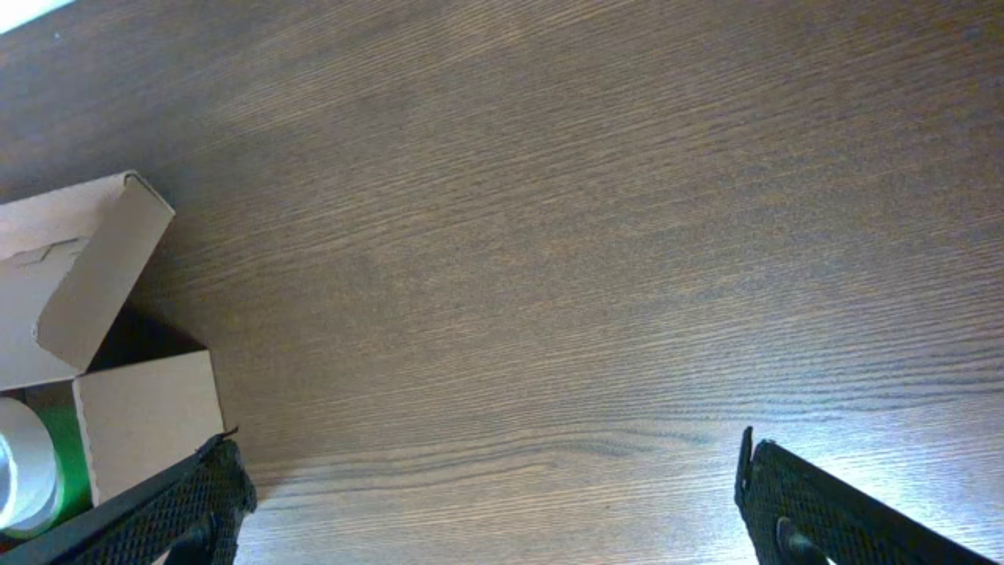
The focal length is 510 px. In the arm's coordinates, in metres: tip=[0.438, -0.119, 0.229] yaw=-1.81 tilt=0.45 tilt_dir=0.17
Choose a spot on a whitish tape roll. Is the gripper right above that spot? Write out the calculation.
Whitish tape roll: at (29, 455)
Where the gripper would land: (570, 328)
Gap right in the image ≈ -0.357 m
Gap up in the image ≈ -0.088 m
Image right, in the arm's axes = (cos(yaw), sin(yaw)) = (cos(-1.81), sin(-1.81)) = (-0.237, -0.972)
Image up, in the arm's axes = (-sin(yaw), cos(yaw)) = (0.972, -0.237)
Move = gap right × image right + gap up × image up = -0.357 × (-0.237, -0.972) + (-0.088) × (0.972, -0.237) = (-0.001, 0.368) m
Goal = tip + move = (0.438, -0.119) + (-0.001, 0.368) = (0.437, 0.249) m
Distance to move = √((-0.001)² + 0.368²) = 0.368 m
Lined up (within 0.02 m)? 0.368 ≥ 0.02, so no
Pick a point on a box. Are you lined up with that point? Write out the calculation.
Box: at (145, 391)
Where the gripper would land: (570, 328)
Gap right in the image ≈ -0.266 m
Gap up in the image ≈ -0.040 m
Image right, in the arm's axes = (cos(yaw), sin(yaw)) = (cos(-1.81), sin(-1.81)) = (-0.237, -0.972)
Image up, in the arm's axes = (-sin(yaw), cos(yaw)) = (0.972, -0.237)
Move = gap right × image right + gap up × image up = -0.266 × (-0.237, -0.972) + (-0.040) × (0.972, -0.237) = (0.024, 0.268) m
Goal = tip + move = (0.438, -0.119) + (0.024, 0.268) = (0.462, 0.149) m
Distance to move = √(0.024² + 0.268²) = 0.269 m
Lined up (within 0.02 m)? 0.269 ≥ 0.02, so no
